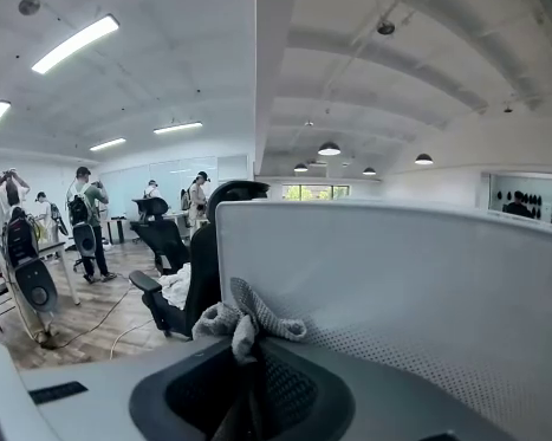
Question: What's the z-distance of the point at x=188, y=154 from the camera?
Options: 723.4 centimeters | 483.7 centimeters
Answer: 483.7 centimeters

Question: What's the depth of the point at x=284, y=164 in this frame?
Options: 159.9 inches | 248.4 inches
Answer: 248.4 inches

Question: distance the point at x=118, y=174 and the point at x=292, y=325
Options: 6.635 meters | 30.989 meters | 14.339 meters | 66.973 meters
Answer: 6.635 meters

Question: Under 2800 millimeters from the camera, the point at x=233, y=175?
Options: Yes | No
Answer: No

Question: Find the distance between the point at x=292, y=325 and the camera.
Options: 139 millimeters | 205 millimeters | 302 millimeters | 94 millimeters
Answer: 94 millimeters

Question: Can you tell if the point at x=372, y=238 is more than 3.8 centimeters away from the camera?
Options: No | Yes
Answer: Yes

